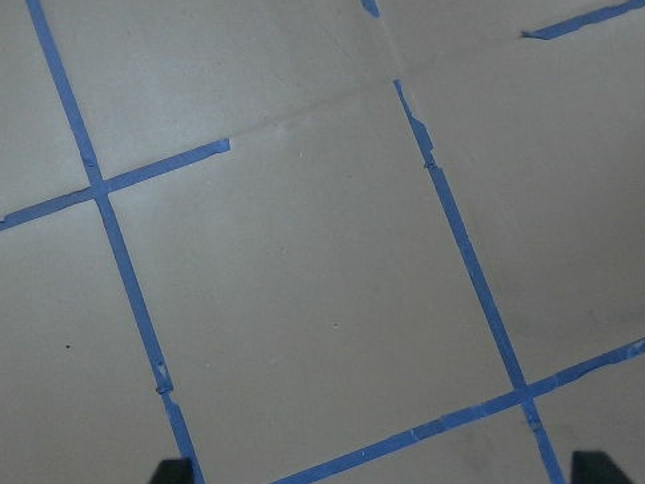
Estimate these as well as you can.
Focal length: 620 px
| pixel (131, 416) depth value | 0.439 m |
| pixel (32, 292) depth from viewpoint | 0.449 m |
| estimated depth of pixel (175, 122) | 0.464 m |
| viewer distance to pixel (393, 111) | 0.465 m |
